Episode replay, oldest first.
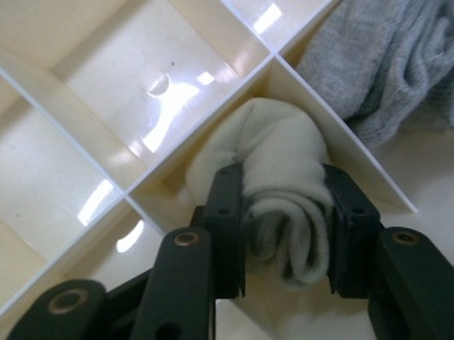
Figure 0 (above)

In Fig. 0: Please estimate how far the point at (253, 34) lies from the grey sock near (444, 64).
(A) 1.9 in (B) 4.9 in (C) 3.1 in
(A)
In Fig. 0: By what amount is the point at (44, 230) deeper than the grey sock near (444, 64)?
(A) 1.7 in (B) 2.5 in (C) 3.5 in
(B)
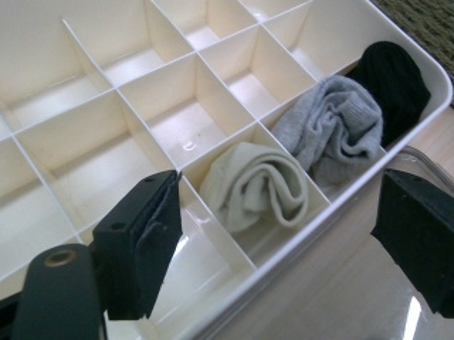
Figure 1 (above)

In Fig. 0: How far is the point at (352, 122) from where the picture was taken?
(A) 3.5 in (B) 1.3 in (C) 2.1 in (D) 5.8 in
(A)
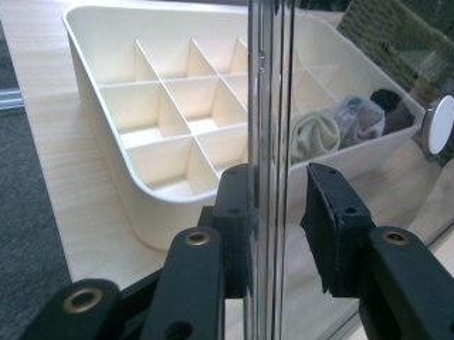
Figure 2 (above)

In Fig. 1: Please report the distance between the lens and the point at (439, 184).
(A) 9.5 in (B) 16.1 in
(A)
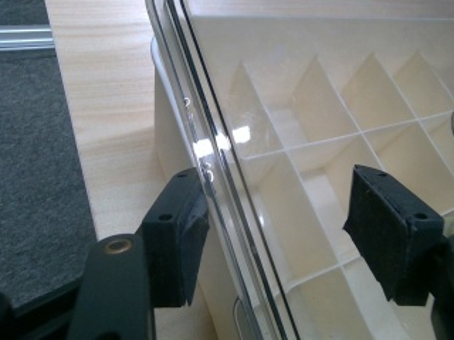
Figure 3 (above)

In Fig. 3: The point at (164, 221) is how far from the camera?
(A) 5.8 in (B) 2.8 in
(B)
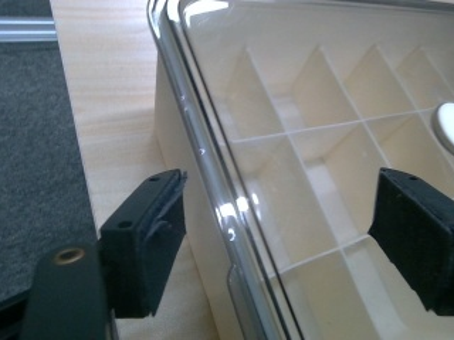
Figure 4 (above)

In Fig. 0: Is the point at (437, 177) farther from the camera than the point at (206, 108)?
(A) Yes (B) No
(B)
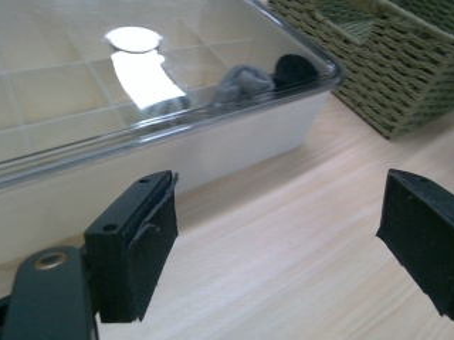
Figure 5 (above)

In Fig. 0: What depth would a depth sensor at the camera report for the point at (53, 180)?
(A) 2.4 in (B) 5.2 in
(B)
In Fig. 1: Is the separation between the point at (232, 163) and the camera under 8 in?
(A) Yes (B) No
(A)
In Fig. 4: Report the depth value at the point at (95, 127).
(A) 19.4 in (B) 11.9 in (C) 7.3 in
(C)
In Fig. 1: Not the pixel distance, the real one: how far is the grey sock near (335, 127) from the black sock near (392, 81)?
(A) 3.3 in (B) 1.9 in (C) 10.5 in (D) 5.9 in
(B)
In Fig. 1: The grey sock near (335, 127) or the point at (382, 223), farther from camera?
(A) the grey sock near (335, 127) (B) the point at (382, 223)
(A)
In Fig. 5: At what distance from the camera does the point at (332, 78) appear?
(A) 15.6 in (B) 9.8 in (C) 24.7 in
(B)
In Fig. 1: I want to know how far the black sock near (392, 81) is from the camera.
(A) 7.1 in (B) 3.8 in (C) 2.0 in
(A)
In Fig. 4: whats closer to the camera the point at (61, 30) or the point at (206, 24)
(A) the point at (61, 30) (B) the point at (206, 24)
(B)
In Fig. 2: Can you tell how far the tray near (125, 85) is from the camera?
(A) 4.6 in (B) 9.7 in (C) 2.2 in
(B)
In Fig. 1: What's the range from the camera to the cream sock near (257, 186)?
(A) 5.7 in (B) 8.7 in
(A)
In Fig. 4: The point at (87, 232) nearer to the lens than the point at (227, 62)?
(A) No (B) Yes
(A)
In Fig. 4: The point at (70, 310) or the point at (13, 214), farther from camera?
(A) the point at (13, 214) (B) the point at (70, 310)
(A)
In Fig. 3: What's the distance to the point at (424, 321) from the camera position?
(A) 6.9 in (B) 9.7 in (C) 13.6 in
(A)
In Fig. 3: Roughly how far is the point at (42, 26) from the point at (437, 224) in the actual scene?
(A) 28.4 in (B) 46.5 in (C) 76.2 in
(B)
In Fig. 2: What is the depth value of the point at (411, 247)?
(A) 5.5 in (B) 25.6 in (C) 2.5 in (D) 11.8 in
(C)
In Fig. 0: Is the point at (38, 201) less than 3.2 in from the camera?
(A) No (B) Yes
(A)
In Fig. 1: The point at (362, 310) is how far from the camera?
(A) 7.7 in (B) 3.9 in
(A)
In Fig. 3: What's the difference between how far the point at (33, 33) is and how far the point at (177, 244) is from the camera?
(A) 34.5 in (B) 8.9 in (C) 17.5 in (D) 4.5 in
(A)
